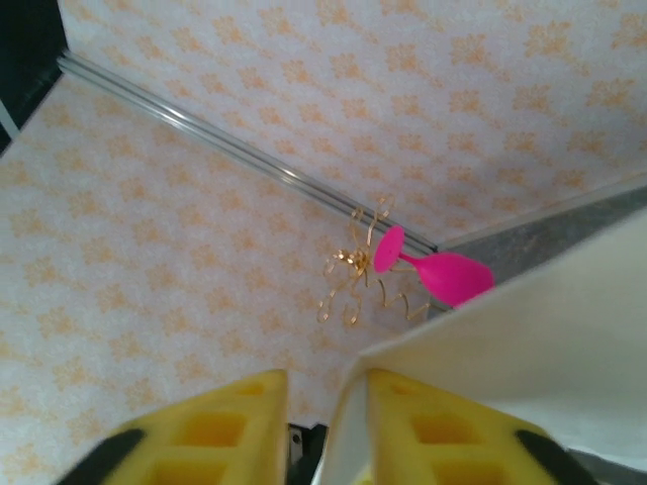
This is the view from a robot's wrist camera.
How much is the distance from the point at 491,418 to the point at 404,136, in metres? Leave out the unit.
0.708
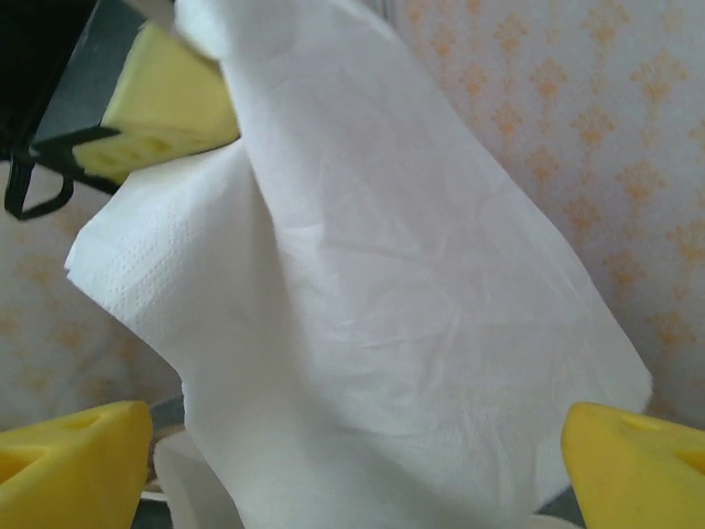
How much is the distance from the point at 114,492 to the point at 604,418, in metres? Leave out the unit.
0.093
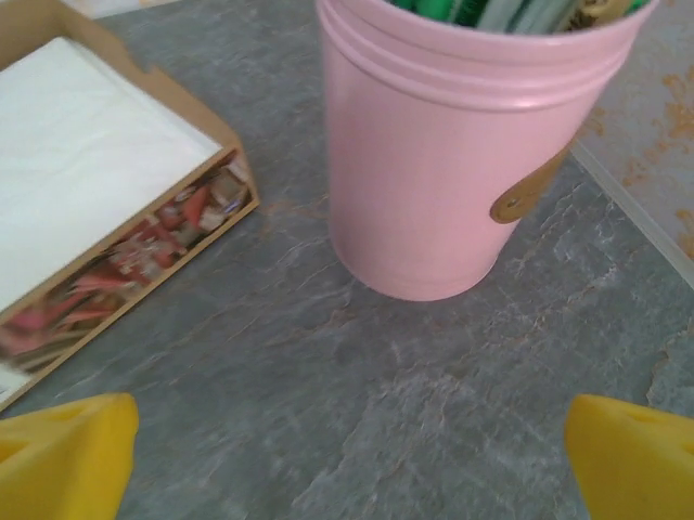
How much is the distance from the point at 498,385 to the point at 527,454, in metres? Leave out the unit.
0.033
